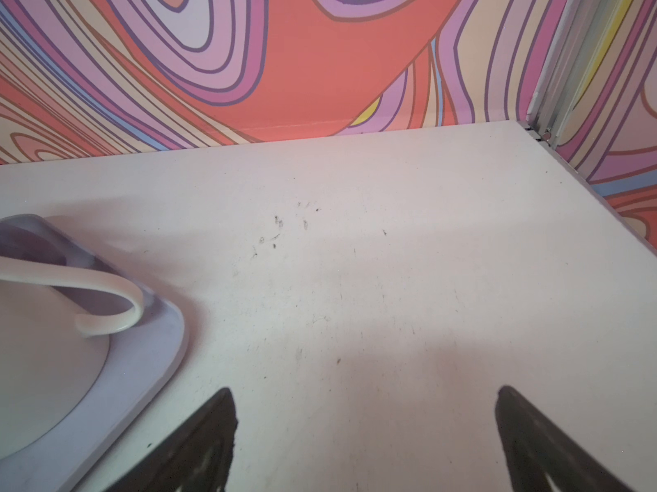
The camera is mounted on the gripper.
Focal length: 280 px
- Looking at the image, does the white mug sit to the right of the end effector? Yes or no?
- No
- From the fingertips, how far forward (along the gripper axis) is the smooth lilac tray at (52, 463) in cm?
- I'd say 2cm.
- What lateral offset separates the smooth lilac tray from the gripper's fingertips in cm?
- Estimate: 16cm left.
- Report the distance the white mug lies ahead of the fingertips along the gripper's heading. Give it in cm.
- Estimated 5cm.
- Up or down in my own frame, to aim at the smooth lilac tray?
- I'd say down.
